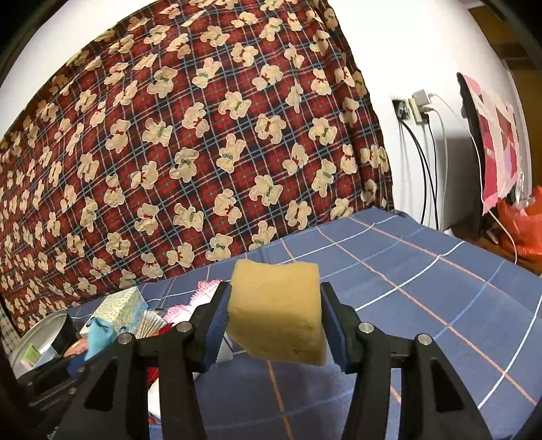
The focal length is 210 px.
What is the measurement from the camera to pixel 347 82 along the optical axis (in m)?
0.389

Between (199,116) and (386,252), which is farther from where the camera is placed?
(199,116)

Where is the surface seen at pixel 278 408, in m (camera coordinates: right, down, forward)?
(0.004, 0.150, 0.131)

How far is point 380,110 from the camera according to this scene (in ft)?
1.548

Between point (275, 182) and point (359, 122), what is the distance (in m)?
0.263

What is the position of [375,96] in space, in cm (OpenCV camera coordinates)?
(30.0, -40.0, 45.9)

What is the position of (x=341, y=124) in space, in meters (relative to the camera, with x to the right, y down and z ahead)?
(0.172, -0.275, 0.455)

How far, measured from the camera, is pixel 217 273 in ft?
1.394

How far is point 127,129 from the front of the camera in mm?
333

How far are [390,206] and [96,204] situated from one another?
765 millimetres

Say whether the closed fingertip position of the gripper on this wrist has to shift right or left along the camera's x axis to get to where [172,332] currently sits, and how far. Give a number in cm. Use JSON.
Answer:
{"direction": "left", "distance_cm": 4.3}

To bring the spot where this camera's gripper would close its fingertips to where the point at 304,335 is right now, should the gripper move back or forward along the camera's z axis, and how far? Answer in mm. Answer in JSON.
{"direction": "back", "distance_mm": 32}

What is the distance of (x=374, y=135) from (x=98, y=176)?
676mm

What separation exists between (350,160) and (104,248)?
0.669m

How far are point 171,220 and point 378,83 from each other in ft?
2.279

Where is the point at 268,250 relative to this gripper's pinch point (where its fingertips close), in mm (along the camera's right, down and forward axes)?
(-12, 1, 328)

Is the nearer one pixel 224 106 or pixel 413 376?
pixel 413 376

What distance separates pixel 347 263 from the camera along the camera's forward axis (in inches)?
12.72

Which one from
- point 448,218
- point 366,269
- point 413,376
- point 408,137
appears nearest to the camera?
point 413,376

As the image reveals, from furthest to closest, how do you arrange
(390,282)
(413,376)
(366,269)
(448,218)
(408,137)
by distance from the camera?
(448,218) > (408,137) > (366,269) > (390,282) > (413,376)

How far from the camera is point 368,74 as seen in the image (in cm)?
43.7

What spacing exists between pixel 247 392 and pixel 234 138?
0.450 meters

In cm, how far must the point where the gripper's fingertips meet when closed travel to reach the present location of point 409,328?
15.6

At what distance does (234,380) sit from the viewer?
171mm

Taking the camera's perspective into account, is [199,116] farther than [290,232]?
No

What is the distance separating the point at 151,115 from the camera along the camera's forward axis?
1.130ft

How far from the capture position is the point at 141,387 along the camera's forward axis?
0.049m
